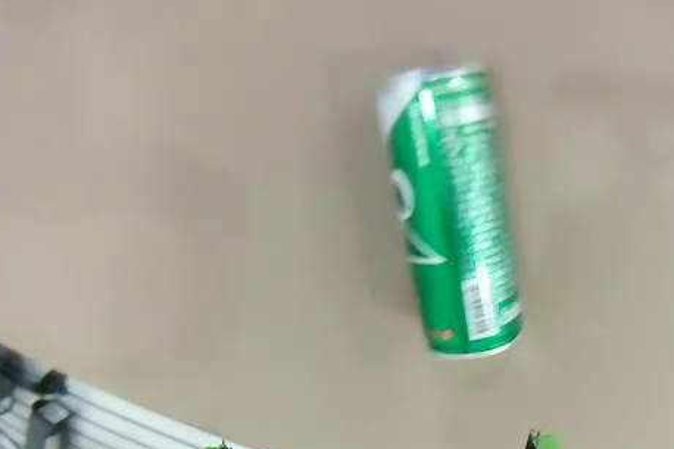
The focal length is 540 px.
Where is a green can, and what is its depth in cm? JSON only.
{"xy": [437, 112], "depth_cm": 21.5}
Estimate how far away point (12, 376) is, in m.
0.592
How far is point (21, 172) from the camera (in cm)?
33.7
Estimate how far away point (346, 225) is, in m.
0.297
